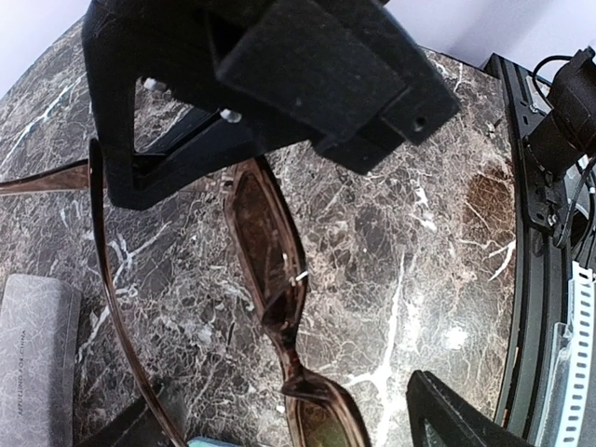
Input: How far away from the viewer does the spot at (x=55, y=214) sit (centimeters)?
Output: 25.2
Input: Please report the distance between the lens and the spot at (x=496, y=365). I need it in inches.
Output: 8.3
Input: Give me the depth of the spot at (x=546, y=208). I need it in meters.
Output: 0.265
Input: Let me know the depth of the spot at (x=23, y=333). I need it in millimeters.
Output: 174
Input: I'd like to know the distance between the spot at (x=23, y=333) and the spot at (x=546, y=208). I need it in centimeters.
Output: 49.4
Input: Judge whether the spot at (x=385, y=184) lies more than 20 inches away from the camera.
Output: no
